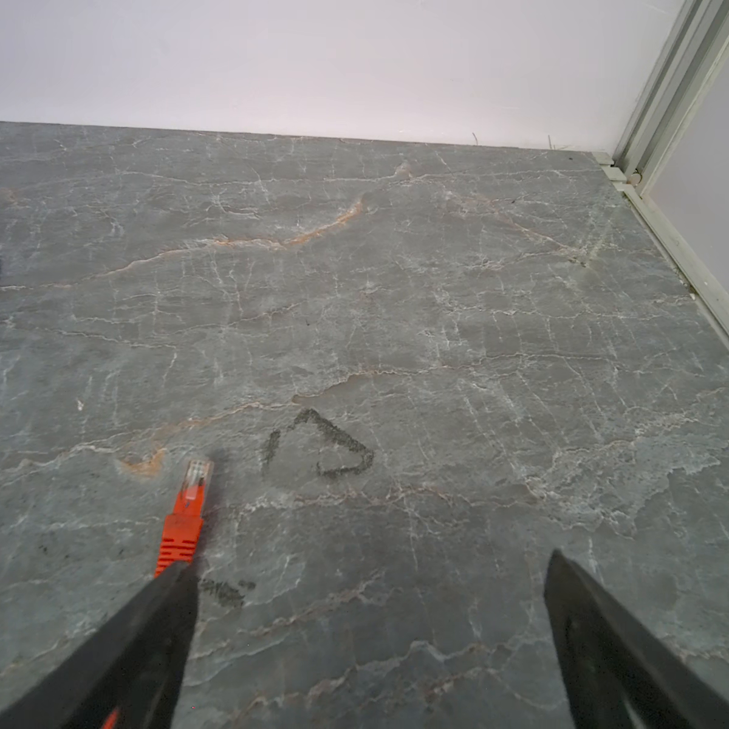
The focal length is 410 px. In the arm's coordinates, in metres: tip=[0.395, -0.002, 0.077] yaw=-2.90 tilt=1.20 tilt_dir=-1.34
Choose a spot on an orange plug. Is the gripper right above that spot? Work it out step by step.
Orange plug: at (184, 520)
Where the gripper would land: (362, 637)
Offset right in the image ≈ -0.067 m
Offset up in the image ≈ 0.033 m
Image right, in the arm's axes = (cos(yaw), sin(yaw)) = (cos(-2.90), sin(-2.90)) = (-0.971, -0.239)
Image up, in the arm's axes = (-sin(yaw), cos(yaw)) = (0.239, -0.971)
Move = offset right × image right + offset up × image up = -0.067 × (-0.971, -0.239) + 0.033 × (0.239, -0.971) = (0.073, -0.016) m
Goal = tip + move = (0.395, -0.002) + (0.073, -0.016) = (0.468, -0.018) m
Length of the move = √(0.073² + (-0.016)²) = 0.075 m
Lined up (within 0.02 m)? 0.075 ≥ 0.02, so no
